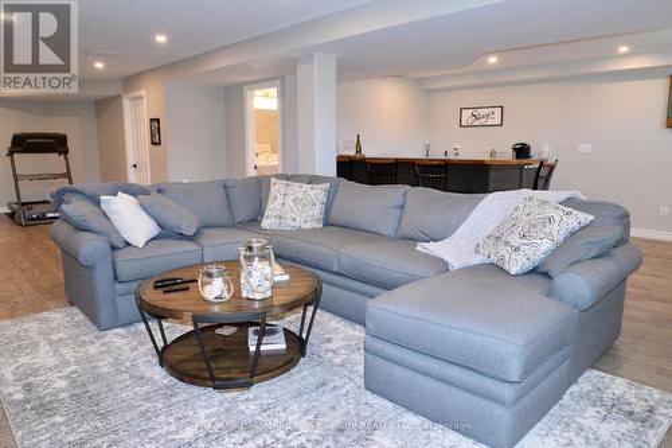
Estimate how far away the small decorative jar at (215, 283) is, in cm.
242.2
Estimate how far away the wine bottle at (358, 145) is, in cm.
757.4
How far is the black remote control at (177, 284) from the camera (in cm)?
268.8
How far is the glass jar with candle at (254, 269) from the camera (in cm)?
245.3
